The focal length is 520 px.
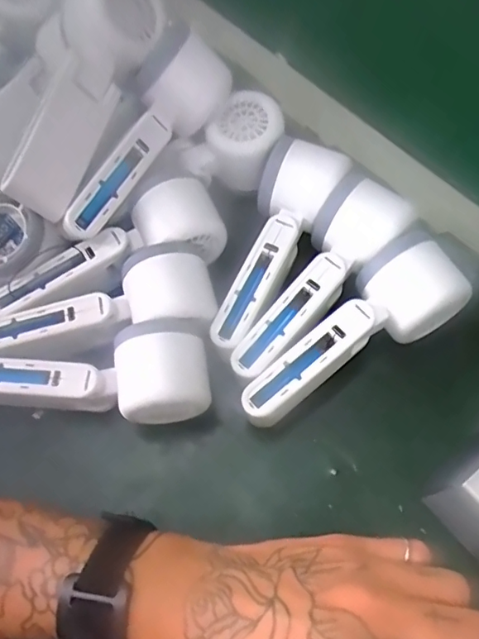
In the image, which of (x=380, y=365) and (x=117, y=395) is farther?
(x=380, y=365)

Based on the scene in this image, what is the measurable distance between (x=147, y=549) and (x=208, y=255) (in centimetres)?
20.7

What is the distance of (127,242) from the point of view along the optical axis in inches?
14.23

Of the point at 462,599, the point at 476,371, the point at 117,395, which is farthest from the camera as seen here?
the point at 476,371

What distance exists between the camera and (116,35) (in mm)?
360

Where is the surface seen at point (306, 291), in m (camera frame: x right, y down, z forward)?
(0.044, -0.018, 0.343)

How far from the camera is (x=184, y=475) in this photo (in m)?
0.335

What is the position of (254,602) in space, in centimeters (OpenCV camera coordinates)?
(0.7, 12.7, 22.3)

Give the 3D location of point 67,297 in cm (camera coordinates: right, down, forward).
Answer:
(-11.5, -1.4, 34.9)

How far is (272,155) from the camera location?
36.7cm

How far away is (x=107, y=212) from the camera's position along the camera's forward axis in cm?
35.2

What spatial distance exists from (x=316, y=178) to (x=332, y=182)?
0.039ft

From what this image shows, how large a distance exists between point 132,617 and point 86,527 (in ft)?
0.175

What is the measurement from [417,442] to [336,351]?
0.277 ft

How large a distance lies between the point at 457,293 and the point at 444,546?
0.156 m

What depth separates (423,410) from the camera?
346 mm

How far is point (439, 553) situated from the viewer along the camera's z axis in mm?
309

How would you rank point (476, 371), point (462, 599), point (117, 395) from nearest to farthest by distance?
point (462, 599) → point (117, 395) → point (476, 371)

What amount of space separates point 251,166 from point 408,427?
0.699 ft

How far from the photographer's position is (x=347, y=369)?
1.183ft

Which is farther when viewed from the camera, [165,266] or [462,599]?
[165,266]

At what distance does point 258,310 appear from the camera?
34.3 centimetres
